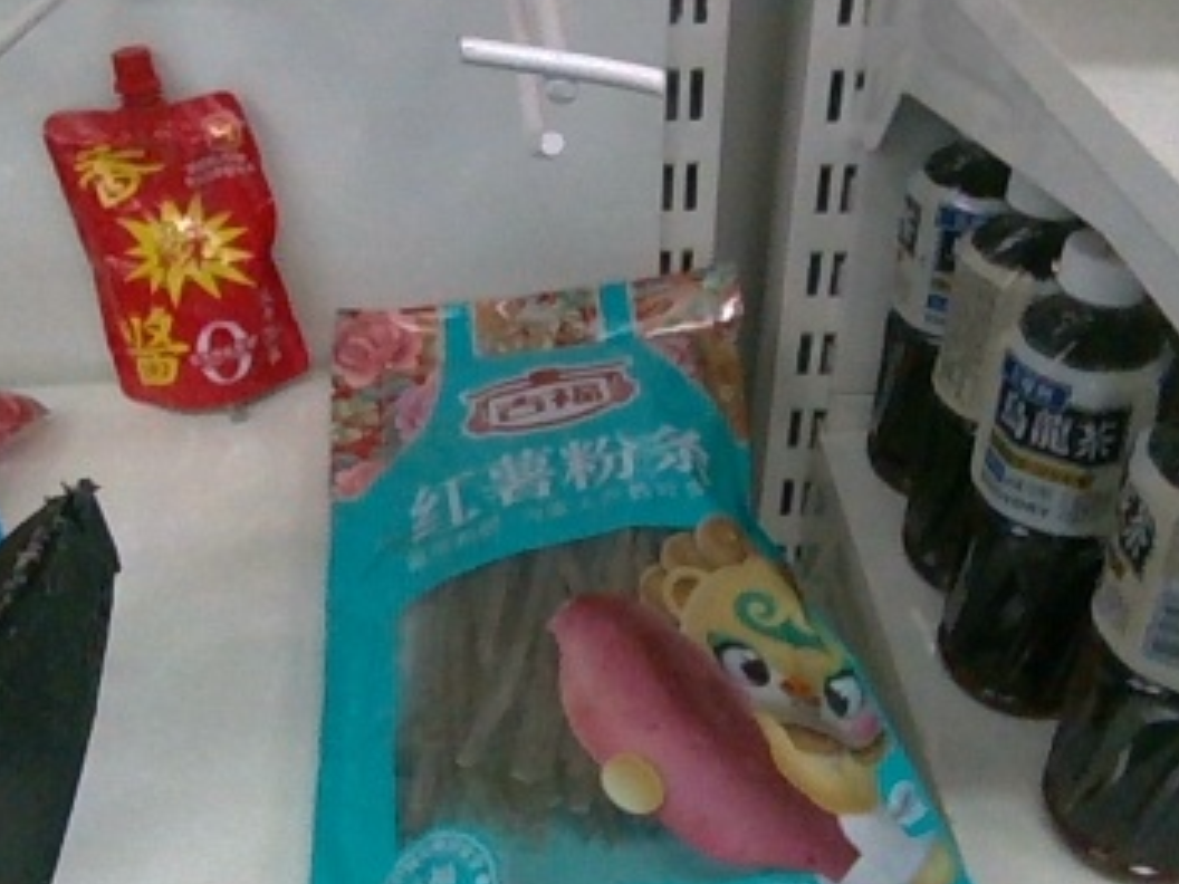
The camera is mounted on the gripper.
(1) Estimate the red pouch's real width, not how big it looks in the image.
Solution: approximately 9.1 cm
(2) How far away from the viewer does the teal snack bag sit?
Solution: approximately 43.1 cm
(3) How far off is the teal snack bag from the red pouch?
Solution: approximately 30.9 cm
